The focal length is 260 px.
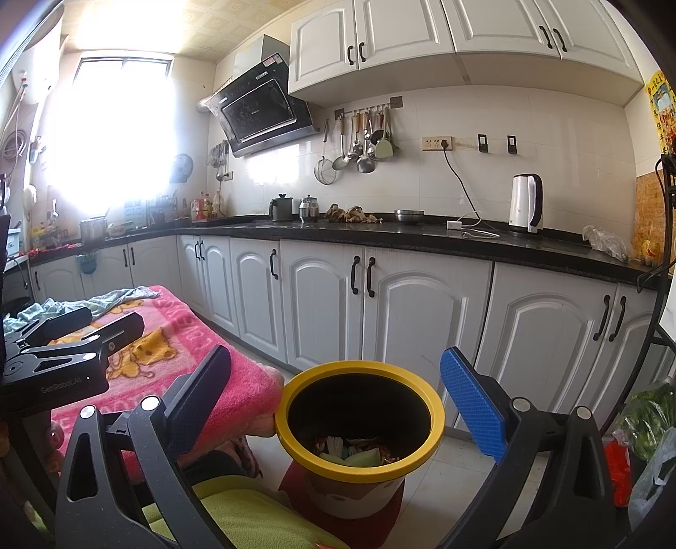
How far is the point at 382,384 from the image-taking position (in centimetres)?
47.5

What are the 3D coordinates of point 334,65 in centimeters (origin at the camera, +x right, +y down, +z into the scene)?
(-0.7, -102.6, 94.4)

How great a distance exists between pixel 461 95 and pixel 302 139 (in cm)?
102.9

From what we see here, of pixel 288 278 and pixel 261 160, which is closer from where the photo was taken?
pixel 288 278

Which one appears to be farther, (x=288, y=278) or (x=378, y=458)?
(x=288, y=278)

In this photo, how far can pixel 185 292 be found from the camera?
1811mm

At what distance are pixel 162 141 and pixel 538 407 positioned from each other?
3.161m

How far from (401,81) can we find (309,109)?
0.582 meters

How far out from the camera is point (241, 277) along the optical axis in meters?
1.254

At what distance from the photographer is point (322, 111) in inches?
54.33

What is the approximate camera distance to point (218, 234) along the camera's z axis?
1.310 m

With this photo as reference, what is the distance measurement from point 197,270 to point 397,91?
1.658 meters

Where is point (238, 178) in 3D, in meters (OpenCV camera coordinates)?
(-0.833, -0.856, 2.004)

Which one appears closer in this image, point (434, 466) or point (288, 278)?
point (434, 466)

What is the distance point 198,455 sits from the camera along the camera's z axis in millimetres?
248

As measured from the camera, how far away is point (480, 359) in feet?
2.107

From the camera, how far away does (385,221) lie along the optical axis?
1256mm
